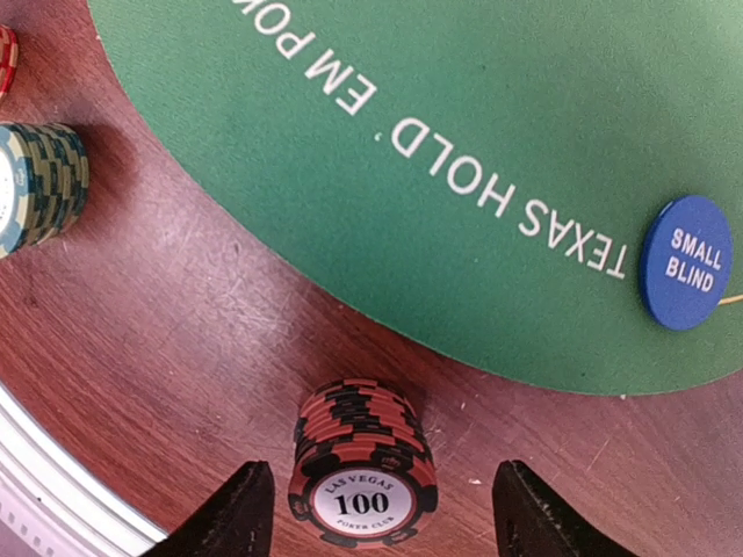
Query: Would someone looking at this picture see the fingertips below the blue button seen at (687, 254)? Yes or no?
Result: yes
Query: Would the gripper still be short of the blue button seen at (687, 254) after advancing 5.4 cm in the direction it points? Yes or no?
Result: no
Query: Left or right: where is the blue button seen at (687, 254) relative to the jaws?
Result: right
